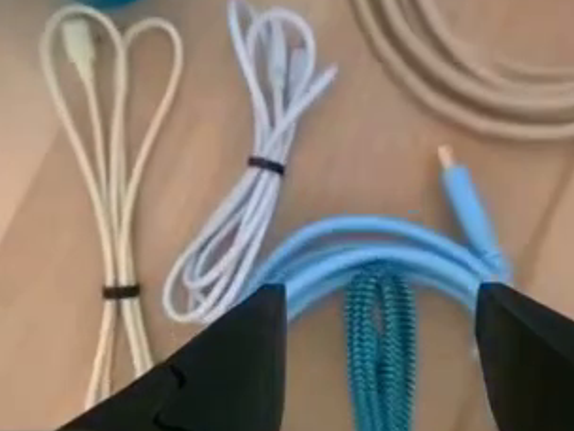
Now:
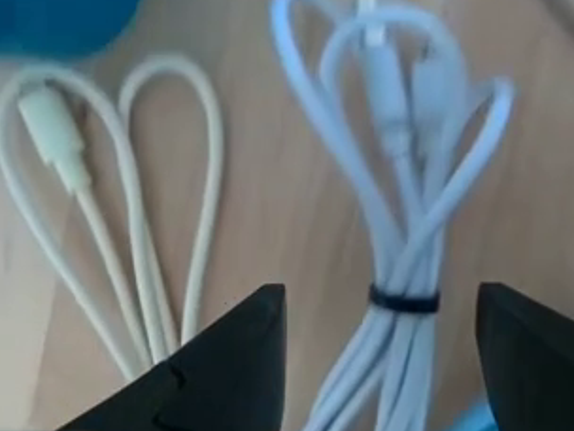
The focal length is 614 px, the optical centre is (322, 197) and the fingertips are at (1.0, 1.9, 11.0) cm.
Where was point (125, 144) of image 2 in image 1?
[123, 61]
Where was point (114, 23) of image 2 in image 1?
out of view
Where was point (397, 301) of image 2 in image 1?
[263, 162]
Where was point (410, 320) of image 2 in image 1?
[268, 174]
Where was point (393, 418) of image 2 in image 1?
[245, 233]
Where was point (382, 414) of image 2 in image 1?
[240, 231]
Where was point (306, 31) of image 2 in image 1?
[242, 19]
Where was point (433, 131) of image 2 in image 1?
[297, 80]
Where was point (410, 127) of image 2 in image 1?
[285, 76]
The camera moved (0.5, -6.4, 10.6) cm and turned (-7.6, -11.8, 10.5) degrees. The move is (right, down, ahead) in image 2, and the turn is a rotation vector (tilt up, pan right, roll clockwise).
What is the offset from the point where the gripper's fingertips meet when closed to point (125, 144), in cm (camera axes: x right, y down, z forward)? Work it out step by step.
Same point in image 1: (123, 61)
Lens distortion: small
Corrected for the turn = (123, 61) rotated by (7.6, 11.8, -10.5) degrees = (223, 9)
Shift in y = 9 - 144 = -135 px
Pixels from centre = 9 - 197 = -188 px
Depth = (focal length * move down - pixels from centre * move ahead) / shift = (614 * (-6.4) - (-188) * 10.6) / (-135) = (-3929.6 - (-1992.8)) / (-135) = -1936.8 / (-135) = 14.3 cm
Right of the camera = (x - centre x) * depth / focal length = (125 - 322) * 14.3 / 614 = -4.6 cm
Down from the camera = (y - centre y) * depth / focal length = (144 - 197) * 14.3 / 614 = -1.2 cm
From the fingertips = (right, down, depth) - fingertips = (-4.6, -1.2, 14.3) - (1.0, 1.9, 11.0) = (-5.6, -3.1, 3.3) cm
Between the fingers? no
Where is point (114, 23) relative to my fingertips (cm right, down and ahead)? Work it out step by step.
Same point in image 1: out of view, so can't triangulate
Estimated depth ~ 13.1 cm
Right of the camera = (x - centre x) * depth / focal length = (114 - 322) * 13.1 / 614 = -4.4 cm
Down from the camera = (y - centre y) * depth / focal length = (23 - 197) * 13.1 / 614 = -3.7 cm
From the fingertips = (right, down, depth) - fingertips = (-4.4, -3.7, 13.1) - (1.0, 1.9, 11.0) = (-5.4, -5.6, 2.1) cm
Between the fingers? no
